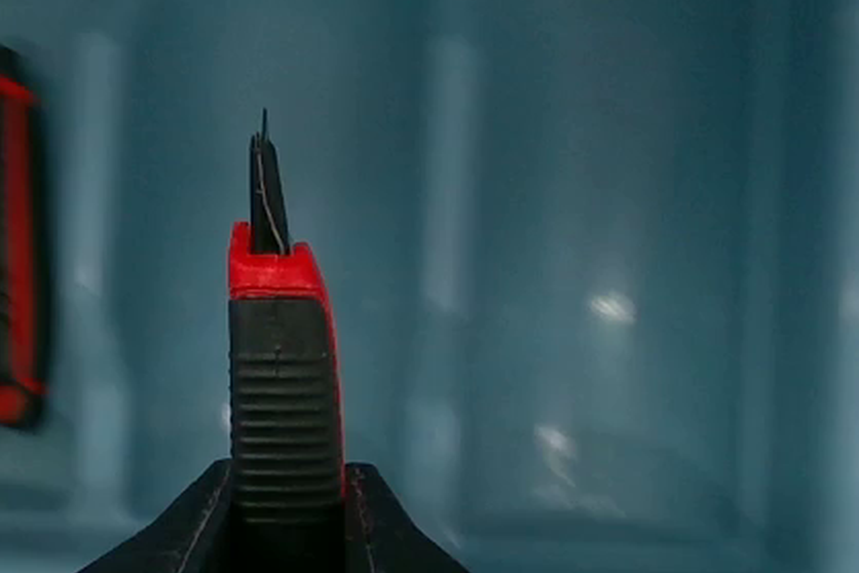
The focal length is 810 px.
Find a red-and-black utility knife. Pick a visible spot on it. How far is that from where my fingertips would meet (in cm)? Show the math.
Where the fingertips would meet: at (291, 482), depth ≈ 14.9 cm
Red-and-black utility knife: at (284, 403), depth ≈ 12.0 cm
Forward = object depth - fingertip depth = 12.0 - 14.9 = -2.9 cm
Right of the fingertips ≈ 0.0 cm
Down from the fingertips ≈ -1.5 cm
Straight-line distance = √(forward² + right² + down²) = √((-2.9)² + 0.0² + (-1.5)²) = 3.3 cm
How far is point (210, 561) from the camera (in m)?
0.10
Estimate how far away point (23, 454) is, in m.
0.34
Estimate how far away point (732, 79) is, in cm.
28.9
